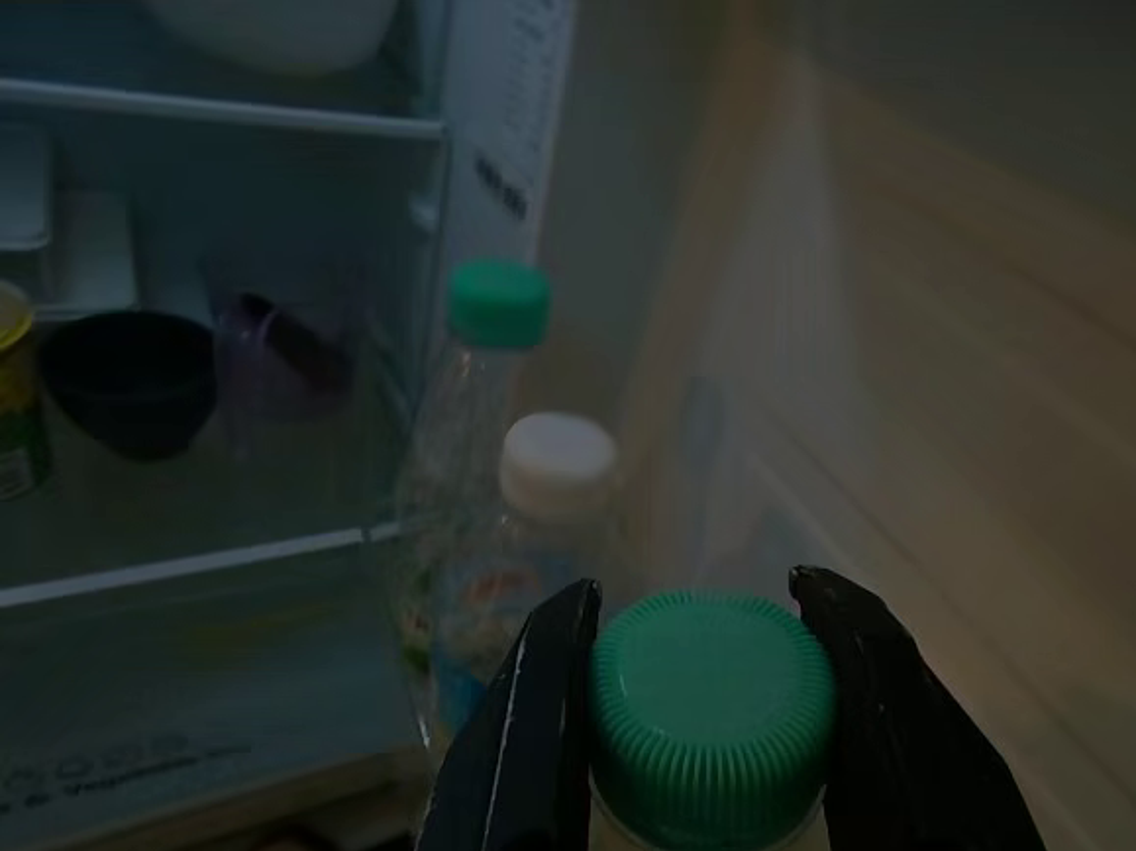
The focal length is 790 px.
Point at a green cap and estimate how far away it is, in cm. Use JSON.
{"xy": [713, 685], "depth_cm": 8.4}
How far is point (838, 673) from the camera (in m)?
0.09
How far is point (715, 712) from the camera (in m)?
0.08
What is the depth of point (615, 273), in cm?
30.1
